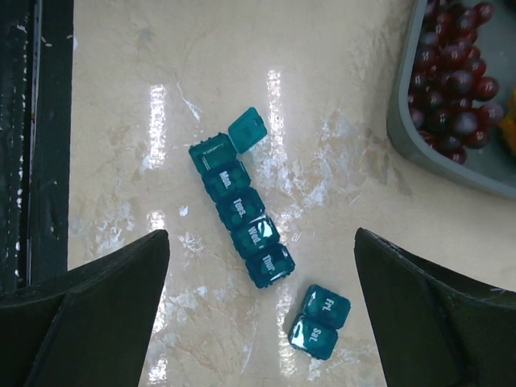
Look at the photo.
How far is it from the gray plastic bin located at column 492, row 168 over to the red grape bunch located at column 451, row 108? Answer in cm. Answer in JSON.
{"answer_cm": 10.1}
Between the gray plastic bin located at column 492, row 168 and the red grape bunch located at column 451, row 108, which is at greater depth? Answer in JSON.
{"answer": "gray plastic bin"}
